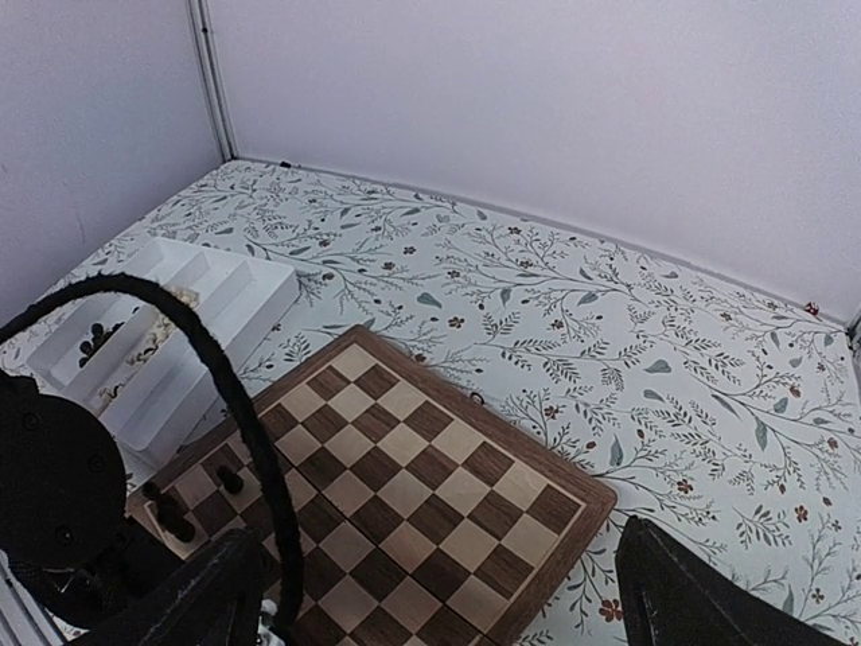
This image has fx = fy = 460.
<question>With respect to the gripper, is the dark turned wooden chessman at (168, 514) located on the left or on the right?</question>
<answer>left</answer>
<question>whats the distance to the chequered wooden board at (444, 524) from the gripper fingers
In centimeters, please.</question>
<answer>approximately 22.6cm</answer>
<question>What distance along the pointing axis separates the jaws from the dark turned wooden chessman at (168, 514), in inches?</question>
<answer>approximately 4.8in</answer>
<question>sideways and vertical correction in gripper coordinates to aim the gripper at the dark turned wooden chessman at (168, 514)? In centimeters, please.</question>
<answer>left by 18.7cm, down by 15.1cm</answer>
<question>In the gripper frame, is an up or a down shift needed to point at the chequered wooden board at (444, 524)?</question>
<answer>down</answer>
